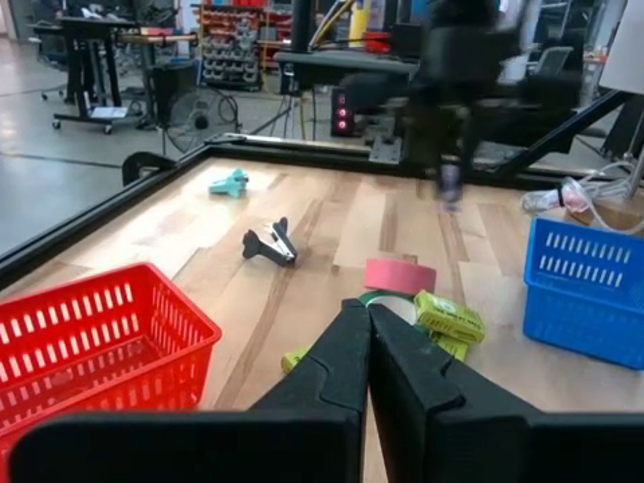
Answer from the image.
(1) Looking at this frame, should the TCP go left to align with the pink tape roll?
Solution: No.
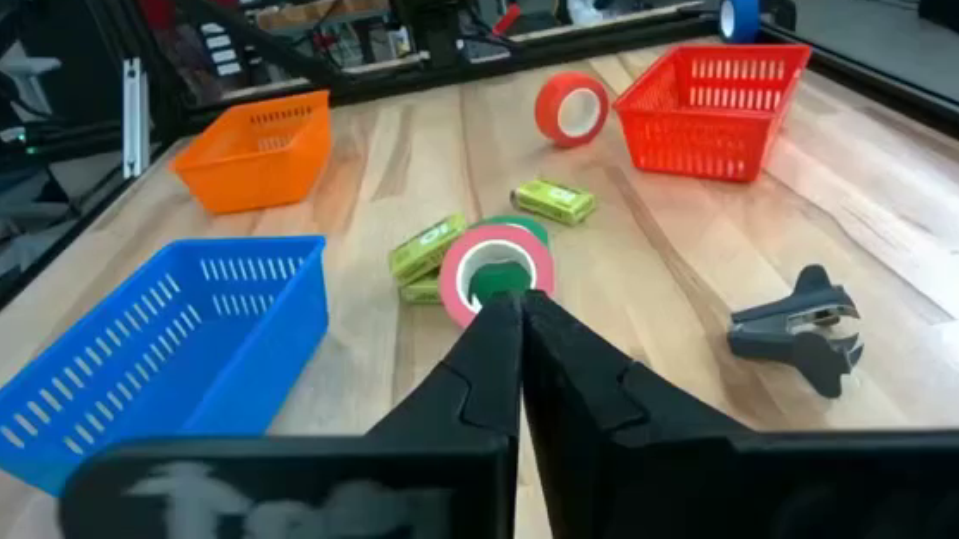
(2) Looking at this frame, should the TCP go left to align with the small yellow-green box at (415,257)?
Solution: Yes.
